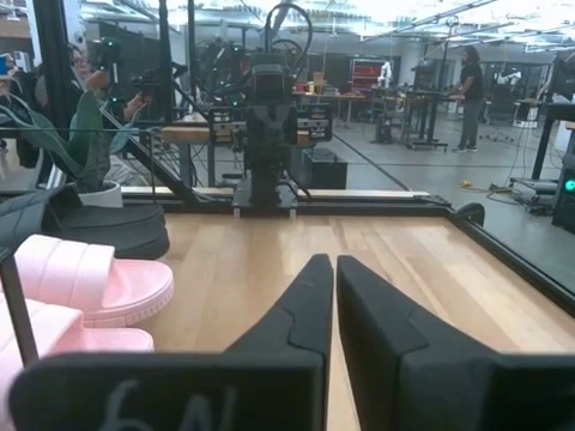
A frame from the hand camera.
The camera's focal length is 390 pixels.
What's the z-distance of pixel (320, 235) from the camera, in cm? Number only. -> 67.6
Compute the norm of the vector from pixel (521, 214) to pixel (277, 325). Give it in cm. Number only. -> 430.3
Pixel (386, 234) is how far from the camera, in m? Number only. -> 0.690
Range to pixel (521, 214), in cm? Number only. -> 371.8
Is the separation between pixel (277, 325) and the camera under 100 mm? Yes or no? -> Yes.
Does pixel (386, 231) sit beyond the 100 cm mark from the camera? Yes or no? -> No.
